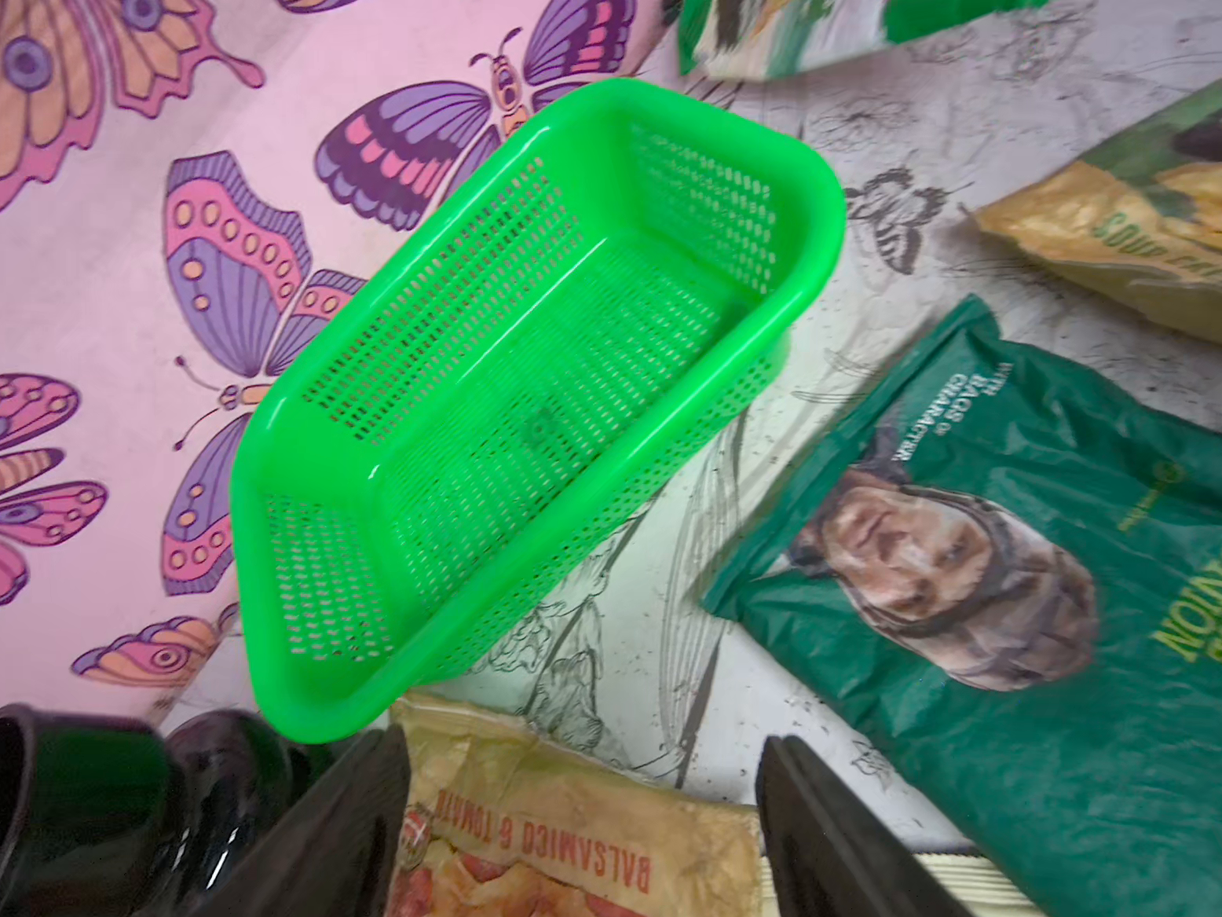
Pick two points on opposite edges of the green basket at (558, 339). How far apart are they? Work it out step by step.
Real span ≈ 36.3 cm
Opposite edges: (245, 635), (775, 133)
Apparent span = √((775 − 245)² + (635 − 133)²) = 730 px
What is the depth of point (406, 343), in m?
0.392
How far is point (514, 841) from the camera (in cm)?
25.9
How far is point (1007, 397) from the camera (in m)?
0.242
